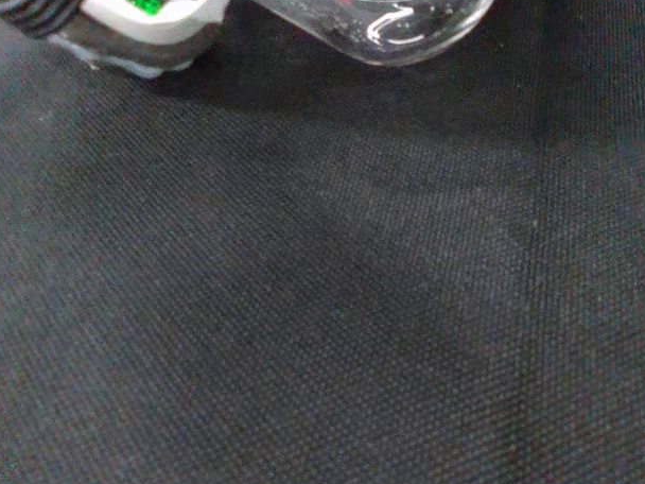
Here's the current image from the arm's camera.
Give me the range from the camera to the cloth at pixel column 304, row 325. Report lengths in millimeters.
86 mm
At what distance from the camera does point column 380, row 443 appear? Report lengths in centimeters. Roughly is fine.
8 cm
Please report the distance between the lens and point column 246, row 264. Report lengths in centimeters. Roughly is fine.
9 cm
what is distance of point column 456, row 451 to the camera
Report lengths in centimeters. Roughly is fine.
7 cm
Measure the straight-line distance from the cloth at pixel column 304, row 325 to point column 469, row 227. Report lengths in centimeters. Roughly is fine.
3 cm
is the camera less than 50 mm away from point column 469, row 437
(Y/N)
N
